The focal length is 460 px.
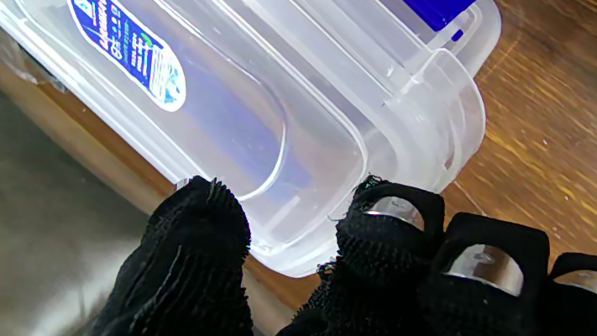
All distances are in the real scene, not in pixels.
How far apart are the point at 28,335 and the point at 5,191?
148 mm

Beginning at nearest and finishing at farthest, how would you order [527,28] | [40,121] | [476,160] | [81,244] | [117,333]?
1. [117,333]
2. [527,28]
3. [476,160]
4. [81,244]
5. [40,121]

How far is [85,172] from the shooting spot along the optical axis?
51.5cm

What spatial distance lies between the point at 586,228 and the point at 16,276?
0.46 meters

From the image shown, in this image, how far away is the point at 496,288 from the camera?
0.09 metres

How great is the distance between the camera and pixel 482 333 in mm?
88

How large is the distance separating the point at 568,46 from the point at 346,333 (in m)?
0.11

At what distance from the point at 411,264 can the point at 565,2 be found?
9.1 cm

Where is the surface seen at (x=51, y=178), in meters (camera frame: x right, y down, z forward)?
(-0.255, 0.010, 0.500)

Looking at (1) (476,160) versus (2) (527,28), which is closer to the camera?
(2) (527,28)

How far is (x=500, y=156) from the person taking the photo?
17.7cm

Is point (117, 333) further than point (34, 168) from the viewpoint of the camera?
No

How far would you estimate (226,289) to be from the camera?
0.10 m

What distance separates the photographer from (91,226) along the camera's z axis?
1.587ft

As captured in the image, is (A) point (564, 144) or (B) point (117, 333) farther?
(A) point (564, 144)

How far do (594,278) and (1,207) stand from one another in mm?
516

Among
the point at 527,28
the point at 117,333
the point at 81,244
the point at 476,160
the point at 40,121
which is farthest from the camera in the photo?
the point at 40,121

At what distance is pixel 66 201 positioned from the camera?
49.1 cm

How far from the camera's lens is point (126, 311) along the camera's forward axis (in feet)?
0.31

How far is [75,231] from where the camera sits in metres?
0.48

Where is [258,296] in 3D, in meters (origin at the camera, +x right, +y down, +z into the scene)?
(-0.039, 0.129, 0.470)

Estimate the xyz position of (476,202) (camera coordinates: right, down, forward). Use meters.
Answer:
(0.080, 0.016, 0.201)

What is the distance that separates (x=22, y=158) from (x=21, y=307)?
16.0cm
